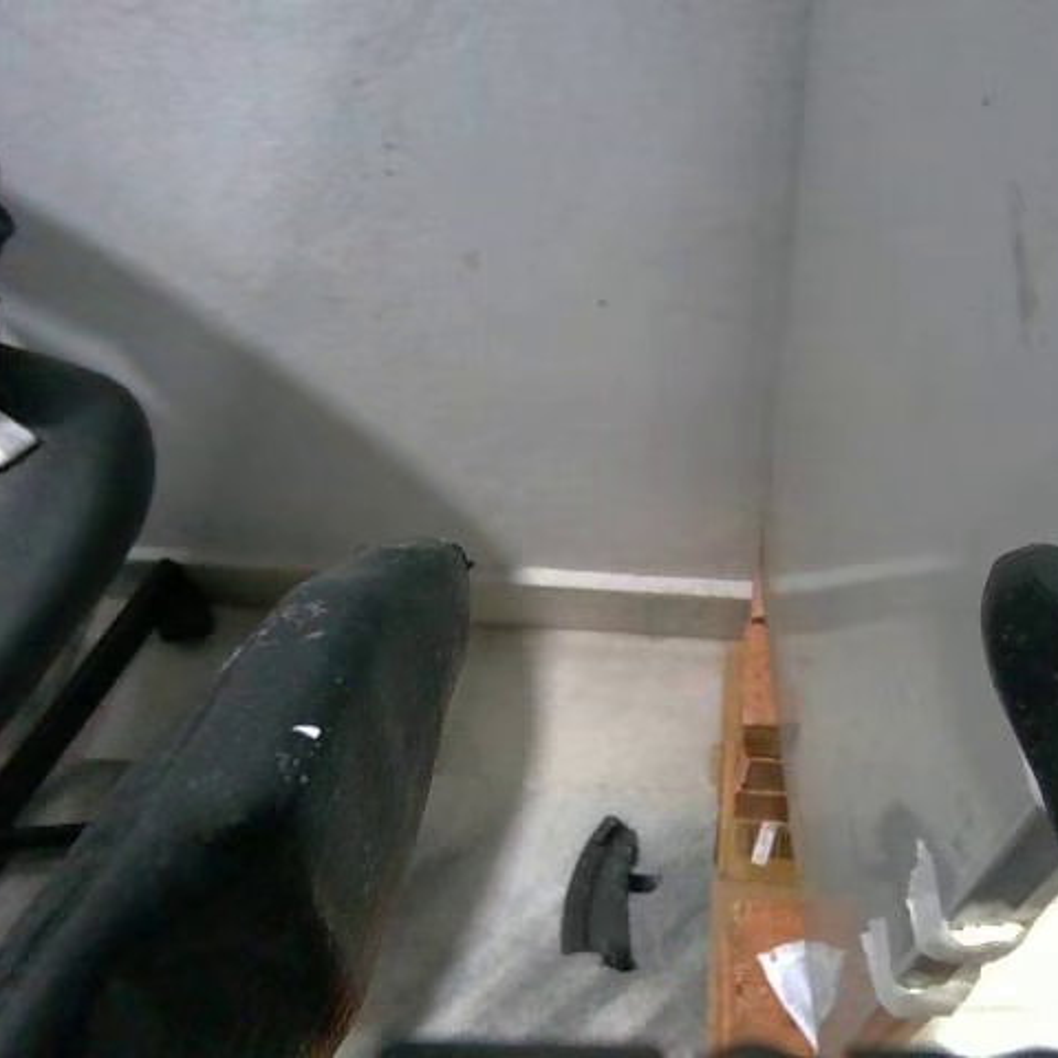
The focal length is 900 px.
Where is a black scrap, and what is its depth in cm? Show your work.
Position in the image: (600, 893)
Opposite edges: (594, 952), (629, 825)
Size in pixels = sqrt((629 - 594)**2 + (952 - 825)**2) = 132 px
Real size ~ 10.9 cm
Depth = focal length * real size / size in pixels = 900 * 10.9 / 132 = 74.3 cm
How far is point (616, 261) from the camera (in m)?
0.609
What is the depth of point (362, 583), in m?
0.080
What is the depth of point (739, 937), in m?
0.592
